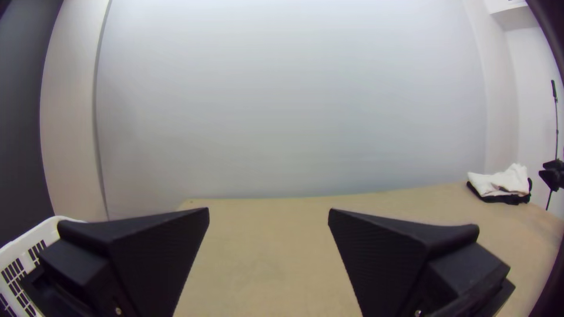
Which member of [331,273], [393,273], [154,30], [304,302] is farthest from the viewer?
[154,30]

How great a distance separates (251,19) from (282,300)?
0.658m

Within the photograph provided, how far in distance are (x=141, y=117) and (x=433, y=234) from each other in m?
0.688

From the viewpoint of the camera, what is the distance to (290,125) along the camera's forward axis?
567 millimetres

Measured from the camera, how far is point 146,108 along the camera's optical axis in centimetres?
53.4

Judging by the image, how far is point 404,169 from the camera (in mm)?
617

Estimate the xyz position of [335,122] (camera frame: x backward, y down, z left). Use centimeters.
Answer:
(-57.1, -11.9, -20.0)

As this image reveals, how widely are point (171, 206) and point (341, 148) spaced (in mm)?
567

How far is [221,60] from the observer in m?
0.518

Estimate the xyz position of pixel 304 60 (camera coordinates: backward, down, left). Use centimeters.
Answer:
(-52.7, -29.4, -10.5)

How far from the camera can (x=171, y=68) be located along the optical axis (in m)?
0.513

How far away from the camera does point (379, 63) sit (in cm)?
53.3

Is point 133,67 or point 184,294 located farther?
point 133,67

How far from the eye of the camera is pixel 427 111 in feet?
1.886

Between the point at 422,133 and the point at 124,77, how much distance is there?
3.521 ft

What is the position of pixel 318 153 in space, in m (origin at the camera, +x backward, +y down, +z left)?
(-0.588, -0.027, -0.149)

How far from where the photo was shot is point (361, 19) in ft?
1.629

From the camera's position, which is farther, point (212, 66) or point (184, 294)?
point (212, 66)

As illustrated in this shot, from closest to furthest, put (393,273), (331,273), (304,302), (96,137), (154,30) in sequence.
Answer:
(393,273) < (304,302) < (331,273) < (154,30) < (96,137)

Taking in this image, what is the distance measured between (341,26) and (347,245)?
2.156 ft

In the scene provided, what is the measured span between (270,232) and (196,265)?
0.483 ft

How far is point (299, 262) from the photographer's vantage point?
0.268 metres
